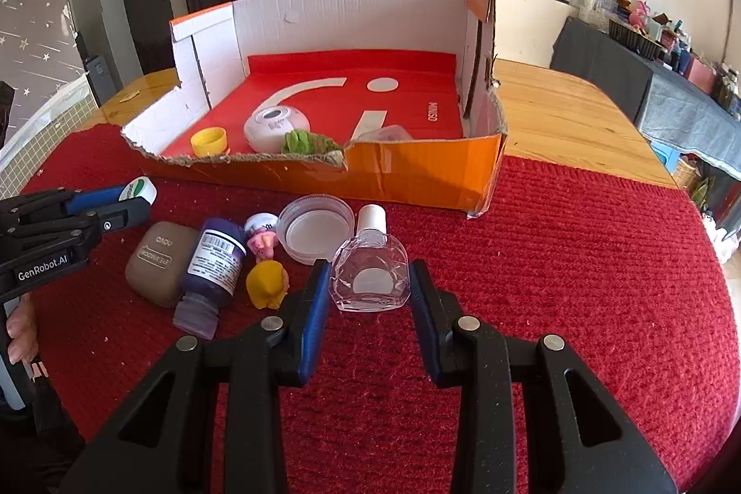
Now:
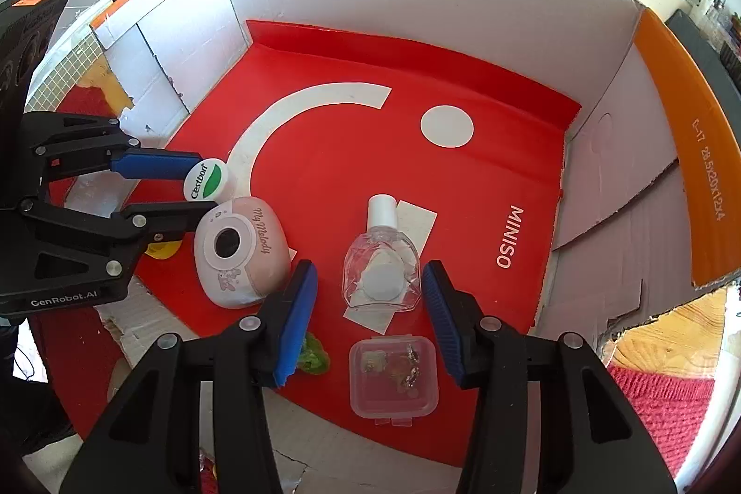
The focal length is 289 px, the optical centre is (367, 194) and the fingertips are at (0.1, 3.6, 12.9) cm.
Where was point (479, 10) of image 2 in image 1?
[387, 22]
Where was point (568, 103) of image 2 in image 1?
[448, 56]
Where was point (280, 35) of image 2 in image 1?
[272, 63]
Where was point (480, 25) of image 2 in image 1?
[390, 29]
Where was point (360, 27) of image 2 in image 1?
[322, 47]
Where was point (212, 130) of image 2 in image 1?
[228, 115]
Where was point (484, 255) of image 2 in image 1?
[420, 118]
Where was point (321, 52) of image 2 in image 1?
[299, 69]
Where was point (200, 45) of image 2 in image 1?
[221, 65]
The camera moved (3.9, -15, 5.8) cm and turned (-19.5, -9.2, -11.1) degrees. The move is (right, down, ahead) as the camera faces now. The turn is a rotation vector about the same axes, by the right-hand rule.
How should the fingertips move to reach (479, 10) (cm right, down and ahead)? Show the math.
Match in image 1: (387, 22)
Lens distortion: too large to triangulate
Depth ≈ 12.5 cm
Right of the camera ≈ 6.0 cm
Down from the camera ≈ -10.0 cm
Offset = (right, down, depth) - fingertips = (6.0, -10.0, 12.5) - (0.1, 3.6, 12.9) = (5.9, -13.6, -0.4) cm
If I closed now, would that point be between the fingertips? no
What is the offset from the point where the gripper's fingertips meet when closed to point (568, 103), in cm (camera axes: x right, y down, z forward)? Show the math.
Match in image 1: (448, 56)
Lens distortion: too large to triangulate
Depth ≈ 13.6 cm
Right of the camera ≈ 12.0 cm
Down from the camera ≈ -5.4 cm
Offset = (right, down, depth) - fingertips = (12.0, -5.4, 13.6) - (0.1, 3.6, 12.9) = (11.9, -9.0, 0.7) cm
If I closed now, would that point be between the fingertips? no
